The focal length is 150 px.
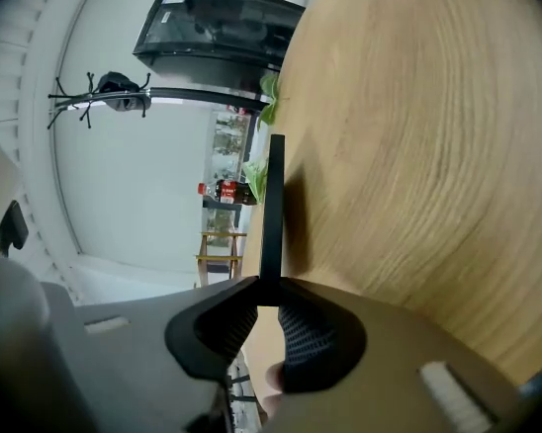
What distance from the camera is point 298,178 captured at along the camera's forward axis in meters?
0.165

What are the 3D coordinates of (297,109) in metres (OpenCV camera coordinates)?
(0.038, -0.153, 0.182)

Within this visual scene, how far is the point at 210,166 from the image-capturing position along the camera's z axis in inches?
45.69

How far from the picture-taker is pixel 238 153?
1182 mm

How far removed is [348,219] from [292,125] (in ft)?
0.570

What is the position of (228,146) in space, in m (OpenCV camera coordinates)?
(-0.349, -0.574, 1.131)

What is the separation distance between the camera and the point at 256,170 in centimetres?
31.8

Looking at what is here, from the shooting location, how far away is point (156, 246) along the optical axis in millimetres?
1309

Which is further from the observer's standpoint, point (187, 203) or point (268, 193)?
point (187, 203)

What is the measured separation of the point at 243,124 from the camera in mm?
1068

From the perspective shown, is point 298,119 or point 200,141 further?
point 200,141

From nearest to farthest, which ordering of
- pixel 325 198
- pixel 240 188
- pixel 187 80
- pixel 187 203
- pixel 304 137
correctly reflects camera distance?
1. pixel 325 198
2. pixel 304 137
3. pixel 240 188
4. pixel 187 80
5. pixel 187 203

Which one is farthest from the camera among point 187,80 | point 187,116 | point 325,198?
point 187,116

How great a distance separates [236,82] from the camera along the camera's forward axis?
626mm

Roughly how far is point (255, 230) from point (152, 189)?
1176 millimetres

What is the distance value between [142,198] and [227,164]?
81.9 cm

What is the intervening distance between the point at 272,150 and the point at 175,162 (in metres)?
1.205

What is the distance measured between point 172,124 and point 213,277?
5.112 feet

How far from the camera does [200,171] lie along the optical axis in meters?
1.092

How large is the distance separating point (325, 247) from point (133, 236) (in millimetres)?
1812

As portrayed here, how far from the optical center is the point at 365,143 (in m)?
0.076

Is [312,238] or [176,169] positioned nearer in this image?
[312,238]

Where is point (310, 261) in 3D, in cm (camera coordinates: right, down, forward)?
(3.4, 4.0, 12.7)
